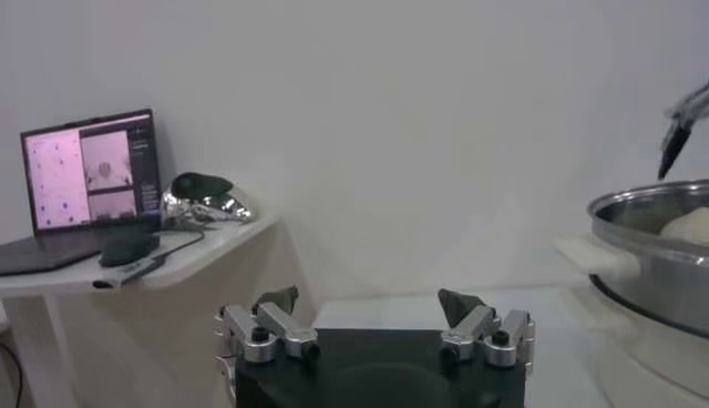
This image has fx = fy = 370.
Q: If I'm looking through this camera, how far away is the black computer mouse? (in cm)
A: Around 53.4 cm.
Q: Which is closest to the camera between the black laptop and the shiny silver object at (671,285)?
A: Should be the shiny silver object.
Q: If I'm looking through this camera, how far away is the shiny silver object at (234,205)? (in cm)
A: Roughly 74.3 cm from the viewpoint.
